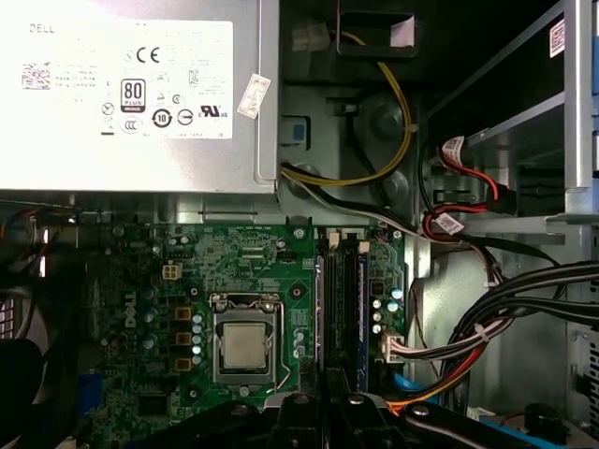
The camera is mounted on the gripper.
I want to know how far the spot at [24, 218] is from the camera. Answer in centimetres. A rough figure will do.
Approx. 20 cm.
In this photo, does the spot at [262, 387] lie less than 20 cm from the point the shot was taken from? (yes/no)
No.
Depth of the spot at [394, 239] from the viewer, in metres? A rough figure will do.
Approx. 0.28 m.
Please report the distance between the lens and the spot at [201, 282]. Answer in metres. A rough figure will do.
Approx. 0.27 m.
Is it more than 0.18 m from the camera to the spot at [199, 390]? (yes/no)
Yes.
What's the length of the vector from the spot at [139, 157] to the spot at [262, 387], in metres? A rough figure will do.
Approx. 0.20 m.
